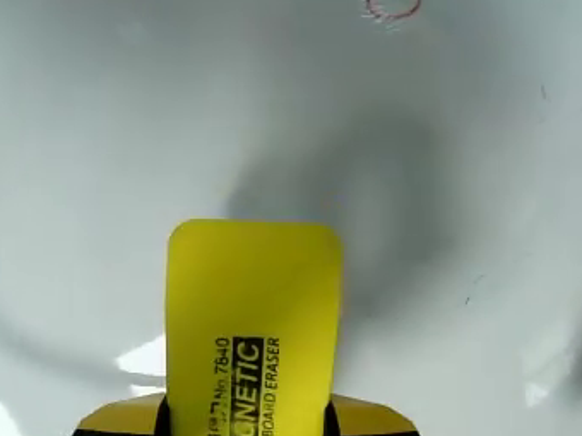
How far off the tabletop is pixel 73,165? 0.0 inches
